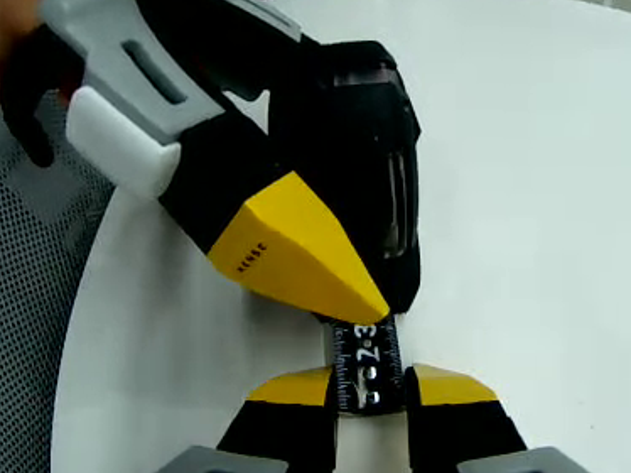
1. As seen in the photo, which lies farther from the camera: point column 525, row 379 or point column 444, row 61? Use a full sentence.
Looking at point column 525, row 379 and point column 444, row 61, the one further back is point column 444, row 61.
2. Please report how much more distance separates the camera from the blade seen at column 365, row 358 than from point column 70, row 95. Use a full sentence.
The offset in depth of the blade seen at column 365, row 358 relative to point column 70, row 95 is 3.5 centimeters.
3. which of point column 517, row 277 and point column 88, row 184 does the camera see from farther away
Use a full sentence.
Measured from the camera, the farther of point column 517, row 277 and point column 88, row 184 is point column 88, row 184.
